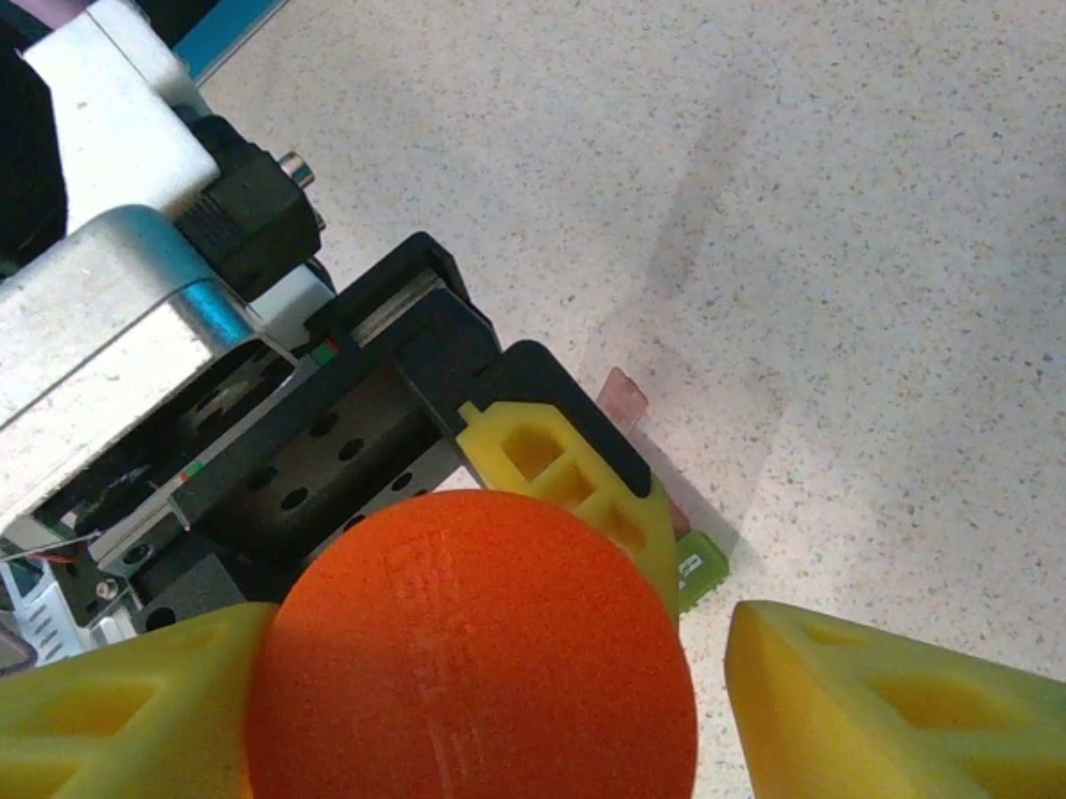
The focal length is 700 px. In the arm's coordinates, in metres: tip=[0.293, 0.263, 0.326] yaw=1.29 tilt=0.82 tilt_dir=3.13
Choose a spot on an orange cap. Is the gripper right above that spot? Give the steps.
Orange cap: at (470, 647)
Spot straight below the gripper: (505, 636)
Offset right in the image ≈ 0.001 m
Offset up in the image ≈ -0.001 m
Image right, in the arm's axes = (cos(yaw), sin(yaw)) = (cos(1.29), sin(1.29)) = (0.277, 0.961)
Image up, in the arm's axes = (-sin(yaw), cos(yaw)) = (-0.961, 0.277)
Move = offset right × image right + offset up × image up = 0.001 × (0.277, 0.961) + (-0.001) × (-0.961, 0.277) = (0.001, 0.001) m
Goal = tip + move = (0.293, 0.263) + (0.001, 0.001) = (0.294, 0.264) m
Distance to move = √(0.001² + 0.001²) = 0.001 m
Lined up (within 0.02 m)? 0.001 < 0.02, so yes
